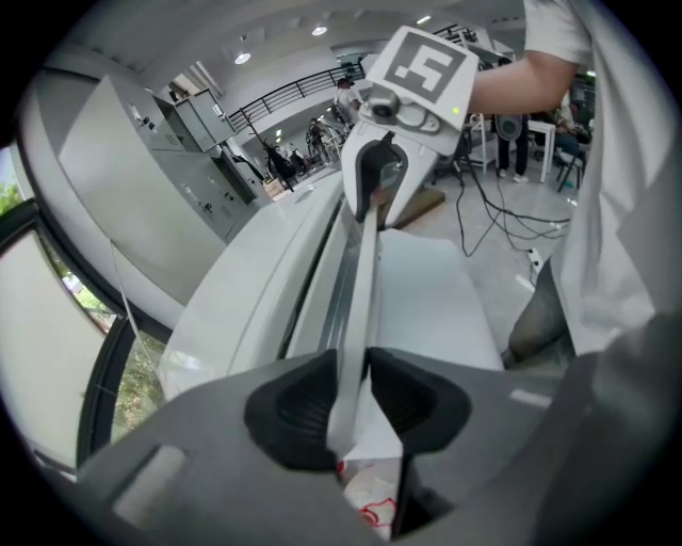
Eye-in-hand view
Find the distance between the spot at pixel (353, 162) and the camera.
Roughly 15.6 cm from the viewpoint.

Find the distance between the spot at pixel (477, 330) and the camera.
Roughly 24.4 cm from the viewpoint.

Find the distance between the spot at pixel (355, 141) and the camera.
Roughly 14.6 cm from the viewpoint.

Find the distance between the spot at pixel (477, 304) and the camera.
Roughly 27.0 cm from the viewpoint.

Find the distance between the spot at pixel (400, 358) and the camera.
Roughly 7.6 cm from the viewpoint.

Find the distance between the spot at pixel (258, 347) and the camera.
Roughly 9.6 cm from the viewpoint.

